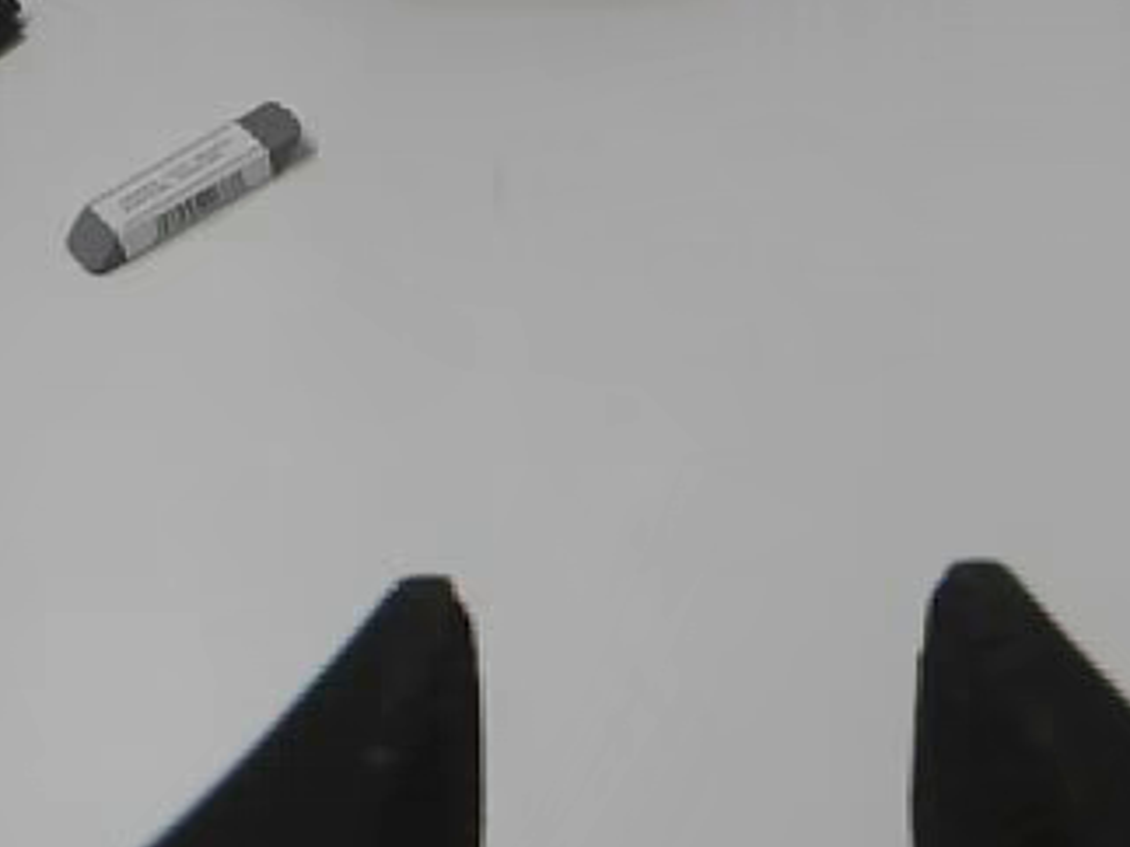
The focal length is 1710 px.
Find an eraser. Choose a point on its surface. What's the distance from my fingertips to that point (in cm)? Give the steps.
Where the fingertips would meet: pixel (708, 705), depth ≈ 12.1 cm
Eraser: pixel (232, 162), depth ≈ 43.7 cm
Forward = object depth − fingertip depth = 43.7 − 12.1 = 31.6 cm
Right of the fingertips ≈ -12.4 cm
Down from the fingertips ≈ -7.2 cm
Total distance = √(forward² + right² + down²) = √(31.6² + (-12.4)² + (-7.2)²) = 34.7 cm
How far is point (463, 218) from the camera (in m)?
0.440
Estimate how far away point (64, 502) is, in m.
0.385
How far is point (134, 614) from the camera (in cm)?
36.8
